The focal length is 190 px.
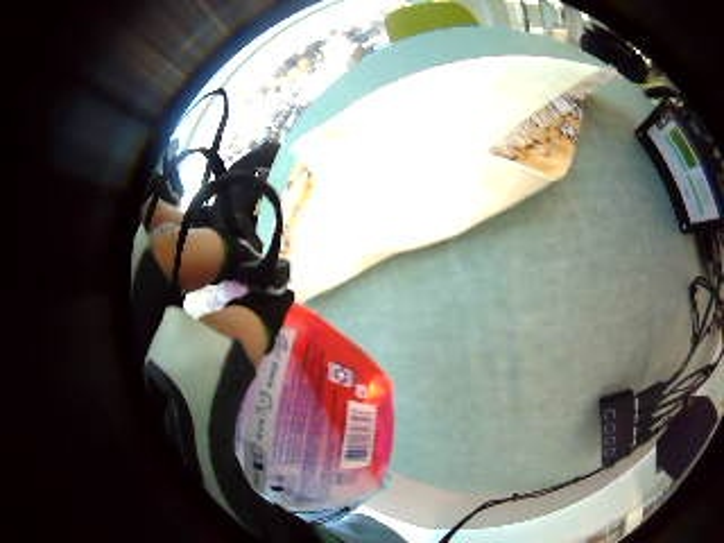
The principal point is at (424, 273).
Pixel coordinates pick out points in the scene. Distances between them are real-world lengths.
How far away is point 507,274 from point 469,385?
0.315 ft

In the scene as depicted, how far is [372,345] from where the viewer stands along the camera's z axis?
6.47 inches

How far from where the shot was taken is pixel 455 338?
5.50 inches

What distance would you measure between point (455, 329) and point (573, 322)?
0.315ft

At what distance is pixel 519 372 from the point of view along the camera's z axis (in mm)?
121

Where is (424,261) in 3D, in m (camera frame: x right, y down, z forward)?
(0.000, -0.010, 0.151)

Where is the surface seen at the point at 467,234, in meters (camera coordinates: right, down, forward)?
(0.033, -0.031, 0.140)

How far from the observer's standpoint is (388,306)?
0.160m

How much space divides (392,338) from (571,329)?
5.95 inches

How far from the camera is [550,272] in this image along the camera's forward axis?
0.118 meters

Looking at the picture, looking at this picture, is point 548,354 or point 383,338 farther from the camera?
point 383,338

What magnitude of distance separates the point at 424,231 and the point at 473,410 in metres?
0.159

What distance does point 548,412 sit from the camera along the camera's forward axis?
0.109 m

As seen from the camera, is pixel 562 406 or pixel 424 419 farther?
pixel 424 419

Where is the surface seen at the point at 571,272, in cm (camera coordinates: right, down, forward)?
(11.2, -0.1, 11.3)

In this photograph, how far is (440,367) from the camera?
0.468 feet

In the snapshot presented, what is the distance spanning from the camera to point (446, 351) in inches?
5.57

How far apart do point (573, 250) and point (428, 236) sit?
0.381 feet

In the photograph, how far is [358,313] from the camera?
170mm

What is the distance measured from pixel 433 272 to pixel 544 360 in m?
0.116
